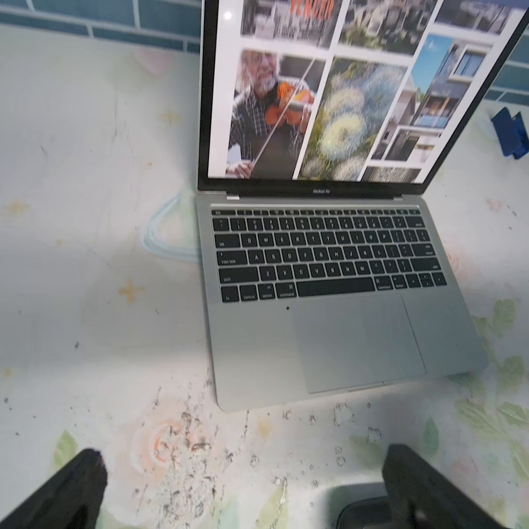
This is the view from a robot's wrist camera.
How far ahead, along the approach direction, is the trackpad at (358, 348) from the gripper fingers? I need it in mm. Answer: 182 millimetres
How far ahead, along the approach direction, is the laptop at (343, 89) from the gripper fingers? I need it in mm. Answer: 262 millimetres
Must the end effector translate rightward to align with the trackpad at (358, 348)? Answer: Yes
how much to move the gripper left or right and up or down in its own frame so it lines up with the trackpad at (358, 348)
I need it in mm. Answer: 117 millimetres to the right, then 107 millimetres down
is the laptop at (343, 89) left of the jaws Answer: No
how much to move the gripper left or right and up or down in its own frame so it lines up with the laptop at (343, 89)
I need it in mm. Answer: 92 millimetres to the right, then 114 millimetres up
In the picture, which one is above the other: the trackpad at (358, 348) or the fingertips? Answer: The trackpad at (358, 348)
